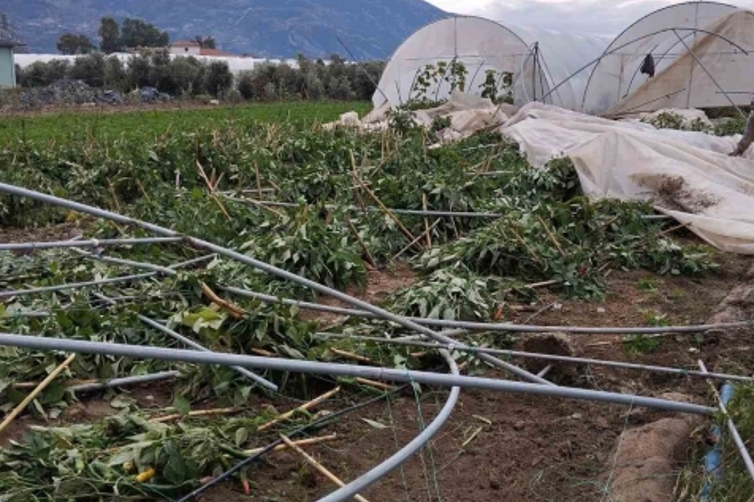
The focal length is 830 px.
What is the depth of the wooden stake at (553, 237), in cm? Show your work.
Opposite edges: (538, 215), (564, 256)
Real size ≈ 41.6 cm
Size in the image = √((564 − 538)² + (256 − 215)²) = 49 px
Depth = focal length × real size ÷ size in the image = 830 × 41.6 ÷ 49 = 704.7 cm
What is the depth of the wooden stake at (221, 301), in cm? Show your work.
Opposite edges: (200, 285), (242, 316)
Real size ≈ 30.1 cm
Size in the image = √((242 − 200)² + (316 − 285)²) = 52 px
Depth = focal length × real size ÷ size in the image = 830 × 30.1 ÷ 52 = 480.4 cm
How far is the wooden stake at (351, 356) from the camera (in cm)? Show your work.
Opposite edges: (330, 348), (377, 363)
Real size ≈ 27.3 cm
Size in the image = √((377 − 330)² + (363 − 348)²) = 49 px
Depth = focal length × real size ÷ size in the image = 830 × 27.3 ÷ 49 = 462.4 cm
